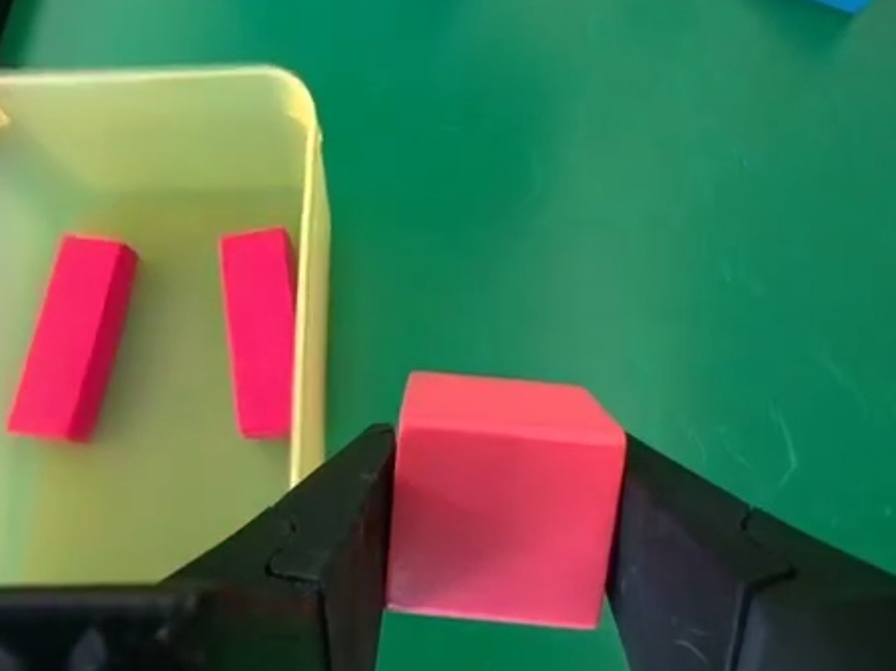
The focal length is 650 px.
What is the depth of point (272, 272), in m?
0.23
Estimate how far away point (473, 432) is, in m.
0.09
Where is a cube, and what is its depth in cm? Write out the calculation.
Pixel: (509, 444)
Opposite edges: (394, 490), (615, 510)
Apparent size = √((615 - 394)² + (510 - 490)²) = 222 px
Real size ≈ 3.0 cm
Depth = focal length × real size / apparent size = 650 × 3.0 / 222 = 8.8 cm
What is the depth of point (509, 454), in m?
0.09
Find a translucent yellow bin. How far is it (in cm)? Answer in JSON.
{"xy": [162, 160], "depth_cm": 23.6}
